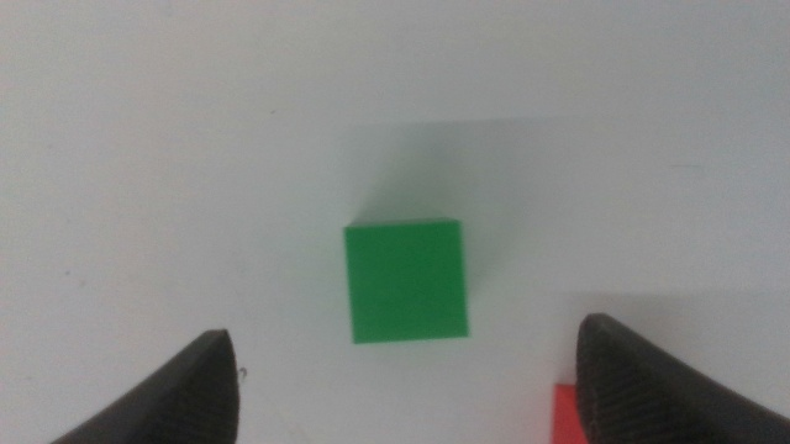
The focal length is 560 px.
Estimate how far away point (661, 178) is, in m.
0.272
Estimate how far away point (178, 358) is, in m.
0.102
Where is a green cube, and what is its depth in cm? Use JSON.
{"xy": [404, 254], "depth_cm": 23.1}
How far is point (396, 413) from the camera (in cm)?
27.4
